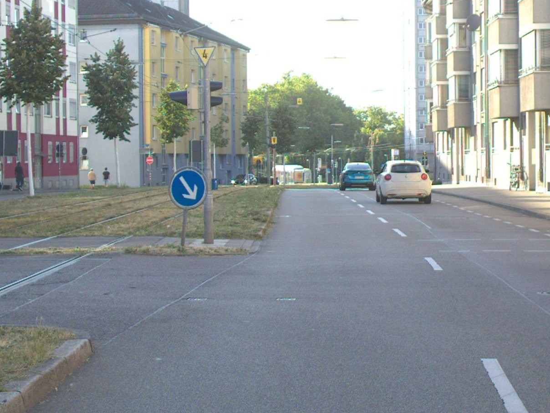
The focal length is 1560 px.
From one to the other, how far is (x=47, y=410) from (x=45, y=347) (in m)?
1.92

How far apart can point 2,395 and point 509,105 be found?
56466 mm

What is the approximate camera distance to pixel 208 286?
59.8 feet

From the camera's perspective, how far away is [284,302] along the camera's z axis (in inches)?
640

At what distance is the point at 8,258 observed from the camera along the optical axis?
2320cm

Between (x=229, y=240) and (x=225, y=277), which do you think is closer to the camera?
(x=225, y=277)

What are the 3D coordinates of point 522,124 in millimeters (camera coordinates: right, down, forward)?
(10545, -3483, 66208)

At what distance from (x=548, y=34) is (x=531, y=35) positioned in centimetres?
948

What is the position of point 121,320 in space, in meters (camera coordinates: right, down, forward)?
(-1.39, 1.03, 14.22)

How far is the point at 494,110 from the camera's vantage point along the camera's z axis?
76.5 m

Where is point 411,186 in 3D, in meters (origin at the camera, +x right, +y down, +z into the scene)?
(4.42, -0.65, 50.54)

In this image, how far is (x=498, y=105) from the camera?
250ft

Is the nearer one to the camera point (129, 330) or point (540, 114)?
point (129, 330)

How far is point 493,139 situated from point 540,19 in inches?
900

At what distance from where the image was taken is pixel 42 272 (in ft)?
66.5

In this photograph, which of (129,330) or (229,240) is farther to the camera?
(229,240)

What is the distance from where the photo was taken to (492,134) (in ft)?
255

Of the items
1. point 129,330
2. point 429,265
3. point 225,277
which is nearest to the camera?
point 129,330

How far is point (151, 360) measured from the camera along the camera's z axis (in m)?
11.6

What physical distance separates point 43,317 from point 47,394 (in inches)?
196

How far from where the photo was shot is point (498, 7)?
249ft

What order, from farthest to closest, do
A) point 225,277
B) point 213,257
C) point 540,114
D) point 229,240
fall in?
1. point 540,114
2. point 229,240
3. point 213,257
4. point 225,277

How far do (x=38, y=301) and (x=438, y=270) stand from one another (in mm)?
6688
